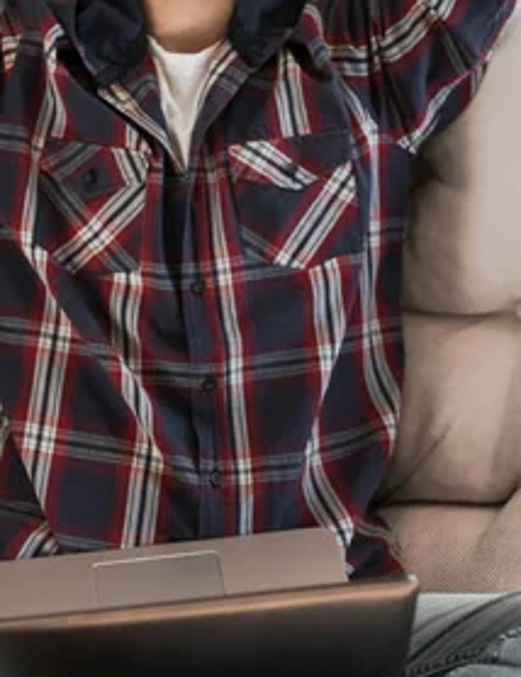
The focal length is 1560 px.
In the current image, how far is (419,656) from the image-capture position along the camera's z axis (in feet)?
4.34

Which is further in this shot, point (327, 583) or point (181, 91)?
point (181, 91)

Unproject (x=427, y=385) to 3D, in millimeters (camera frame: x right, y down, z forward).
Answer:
(165, 47, 1556)

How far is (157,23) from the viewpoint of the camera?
4.90 feet

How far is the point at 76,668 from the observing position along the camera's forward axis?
102 centimetres

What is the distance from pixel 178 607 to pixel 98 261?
538 mm

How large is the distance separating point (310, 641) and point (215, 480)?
43cm

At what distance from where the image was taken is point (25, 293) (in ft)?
4.78

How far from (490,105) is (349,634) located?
25.3 inches

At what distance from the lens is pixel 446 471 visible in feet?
5.06

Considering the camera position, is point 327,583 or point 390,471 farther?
point 390,471

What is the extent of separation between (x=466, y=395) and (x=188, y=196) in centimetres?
33

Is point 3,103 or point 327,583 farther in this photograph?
point 3,103

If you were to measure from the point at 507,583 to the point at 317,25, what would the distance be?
545 mm

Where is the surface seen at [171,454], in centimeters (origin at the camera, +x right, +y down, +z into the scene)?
(-8, 11, 144)

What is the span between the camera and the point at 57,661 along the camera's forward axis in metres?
1.01

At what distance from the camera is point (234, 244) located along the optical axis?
1.46 m

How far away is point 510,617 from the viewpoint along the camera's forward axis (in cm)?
128

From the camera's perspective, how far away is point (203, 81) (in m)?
1.50

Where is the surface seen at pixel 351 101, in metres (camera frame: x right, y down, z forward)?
(0.09, -0.22, 1.47)

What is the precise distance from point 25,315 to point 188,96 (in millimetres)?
265
